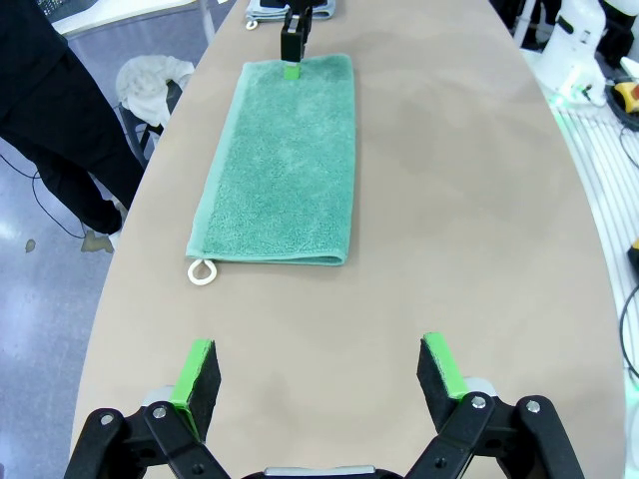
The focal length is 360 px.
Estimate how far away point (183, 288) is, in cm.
36.2
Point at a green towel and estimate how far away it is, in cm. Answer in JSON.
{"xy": [276, 204], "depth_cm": 40.3}
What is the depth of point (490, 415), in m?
0.085
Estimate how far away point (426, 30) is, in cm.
58.2
